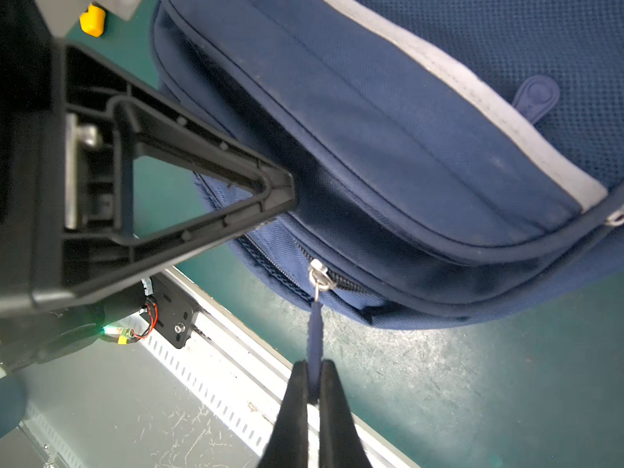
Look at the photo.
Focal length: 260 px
**In terms of distance from the camera, does the spot at pixel (621, 112) exceed the spot at pixel (425, 451)?
1: No 2: Yes**
1

**what's the real distance the spot at pixel (492, 62) to the spot at pixel (425, 451)
1: 18 cm 2: 31 cm**
2

**From the camera, how far is the spot at pixel (492, 62)?
1: 11 cm 2: 5 cm 3: 21 cm 4: 3 cm**
1

**Can you tell how far the spot at pixel (422, 122) is from the camera?
1: 17 cm 2: 10 cm**
2

